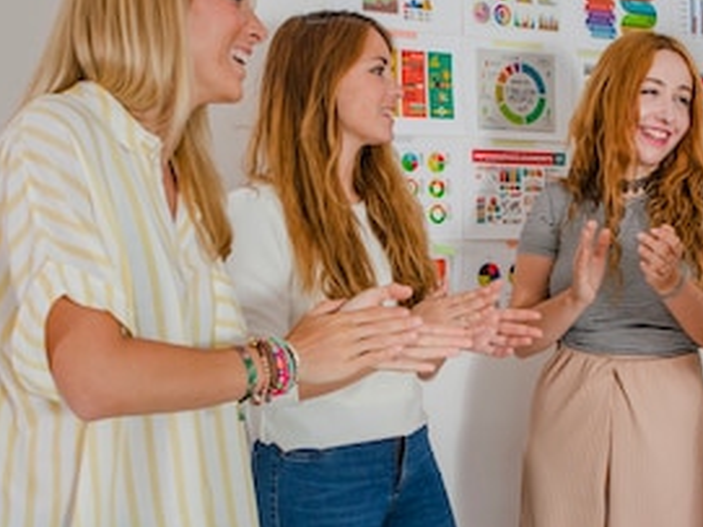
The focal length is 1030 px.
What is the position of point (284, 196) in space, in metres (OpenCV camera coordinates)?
(-0.11, -0.11, 1.77)

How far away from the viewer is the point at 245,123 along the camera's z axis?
2111mm

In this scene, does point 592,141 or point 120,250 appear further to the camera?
point 592,141

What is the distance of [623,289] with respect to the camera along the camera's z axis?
1913 mm

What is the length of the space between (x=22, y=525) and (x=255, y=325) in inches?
25.8

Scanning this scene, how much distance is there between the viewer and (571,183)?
2.02m

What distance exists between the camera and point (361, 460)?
1.72m

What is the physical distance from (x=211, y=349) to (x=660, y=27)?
71.2 inches

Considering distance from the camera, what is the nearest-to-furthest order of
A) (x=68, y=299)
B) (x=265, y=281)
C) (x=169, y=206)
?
(x=68, y=299) < (x=169, y=206) < (x=265, y=281)

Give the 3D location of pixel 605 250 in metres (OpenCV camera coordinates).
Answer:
(0.45, -0.02, 1.81)

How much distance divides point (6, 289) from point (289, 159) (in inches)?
29.1

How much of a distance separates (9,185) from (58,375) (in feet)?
0.67

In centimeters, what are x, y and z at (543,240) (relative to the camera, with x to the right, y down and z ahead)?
(39, -5, 204)

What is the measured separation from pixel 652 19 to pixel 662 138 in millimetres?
773

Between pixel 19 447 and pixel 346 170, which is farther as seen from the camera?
pixel 346 170

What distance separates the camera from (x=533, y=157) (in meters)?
2.42

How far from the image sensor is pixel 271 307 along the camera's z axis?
1714 mm

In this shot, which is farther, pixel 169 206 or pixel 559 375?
pixel 559 375

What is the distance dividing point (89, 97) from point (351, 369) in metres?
0.44

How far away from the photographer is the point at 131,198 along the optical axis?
1174 millimetres

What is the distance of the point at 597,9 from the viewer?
249cm

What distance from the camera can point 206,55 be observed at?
52.9 inches

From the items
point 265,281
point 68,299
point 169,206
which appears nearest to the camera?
point 68,299
